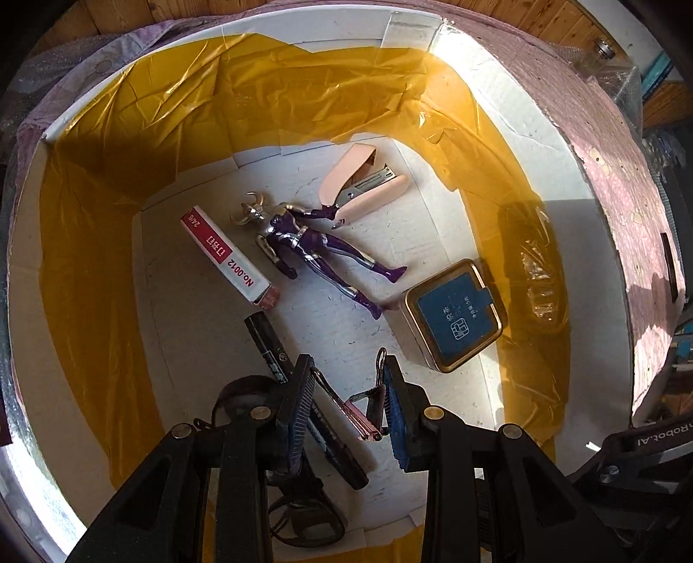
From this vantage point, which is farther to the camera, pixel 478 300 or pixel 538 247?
pixel 478 300

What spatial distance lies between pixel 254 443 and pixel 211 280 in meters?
0.127

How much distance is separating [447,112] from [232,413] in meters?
0.222

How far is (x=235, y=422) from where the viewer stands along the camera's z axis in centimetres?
7.1

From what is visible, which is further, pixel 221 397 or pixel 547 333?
pixel 221 397

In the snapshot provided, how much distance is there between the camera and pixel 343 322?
169 mm

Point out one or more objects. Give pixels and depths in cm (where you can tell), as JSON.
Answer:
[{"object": "black marker", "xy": [269, 342], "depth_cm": 15.1}, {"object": "blue-lidded tin", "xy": [455, 321], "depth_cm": 12.6}, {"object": "white foam box", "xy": [563, 143]}, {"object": "pink binder clip", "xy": [366, 414]}, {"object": "pink patterned bedspread", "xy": [624, 182]}, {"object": "pink stapler", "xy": [368, 191], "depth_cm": 15.6}]

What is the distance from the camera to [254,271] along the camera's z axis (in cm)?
12.9

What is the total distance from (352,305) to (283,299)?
0.146ft

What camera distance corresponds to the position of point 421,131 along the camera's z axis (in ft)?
0.508

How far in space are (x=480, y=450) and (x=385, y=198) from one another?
15.6 cm

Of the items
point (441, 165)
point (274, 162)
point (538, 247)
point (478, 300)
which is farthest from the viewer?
point (274, 162)

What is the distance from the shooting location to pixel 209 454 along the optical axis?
0.204 ft

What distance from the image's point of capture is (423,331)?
0.405 ft

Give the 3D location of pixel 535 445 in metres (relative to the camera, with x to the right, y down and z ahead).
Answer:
(0.056, 0.045, 0.054)

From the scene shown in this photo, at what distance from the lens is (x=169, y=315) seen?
0.502 feet

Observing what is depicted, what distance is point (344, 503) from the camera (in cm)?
15.2

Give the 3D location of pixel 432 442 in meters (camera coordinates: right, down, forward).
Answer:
(0.026, 0.046, 0.069)
